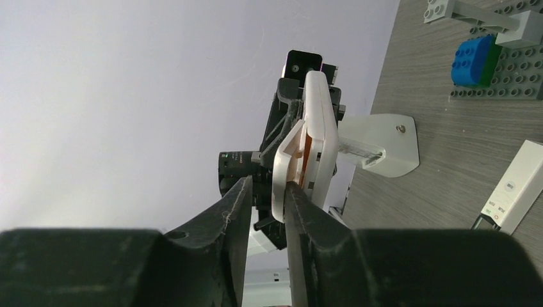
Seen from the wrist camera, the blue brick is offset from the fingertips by 0.269 m right.
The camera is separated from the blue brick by 0.366 m.
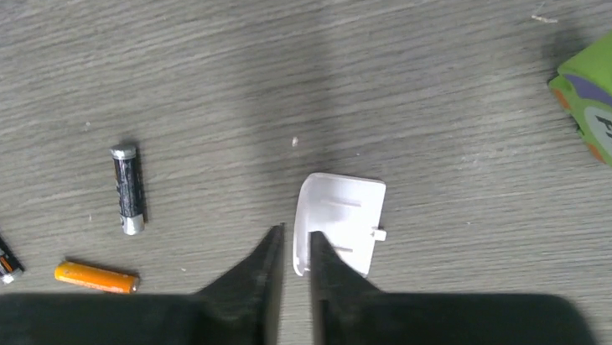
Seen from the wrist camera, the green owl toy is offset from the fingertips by 0.082 m right.
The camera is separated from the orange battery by 0.189 m.
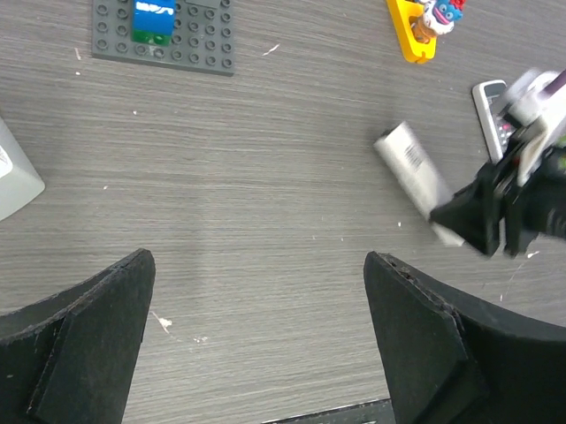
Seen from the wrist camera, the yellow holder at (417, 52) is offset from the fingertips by 0.181 m right.
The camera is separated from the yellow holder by 0.464 m.
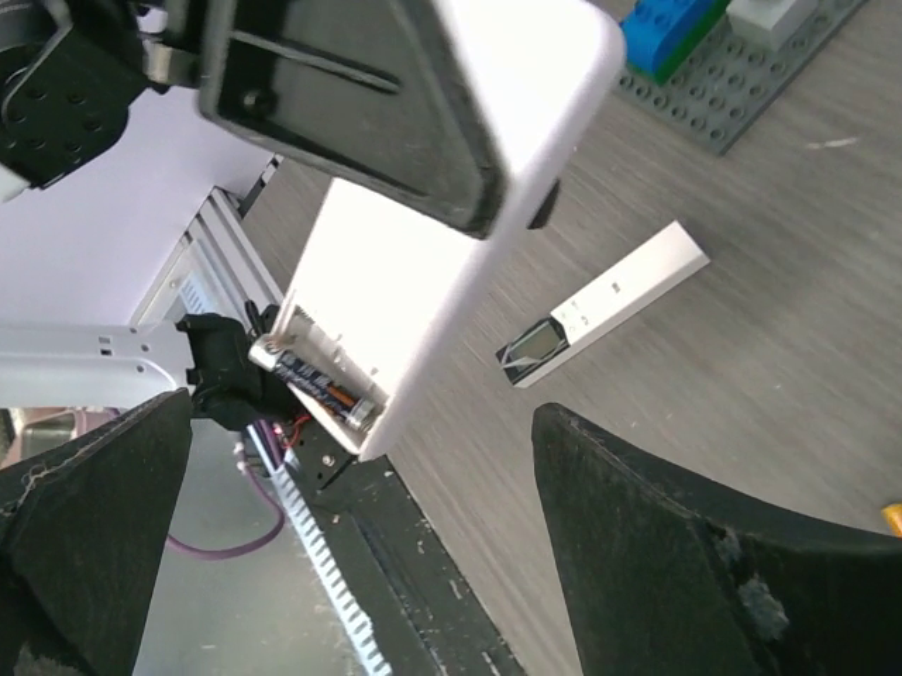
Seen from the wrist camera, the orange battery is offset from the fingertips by 0.270 m right.
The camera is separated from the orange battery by 0.307 m.
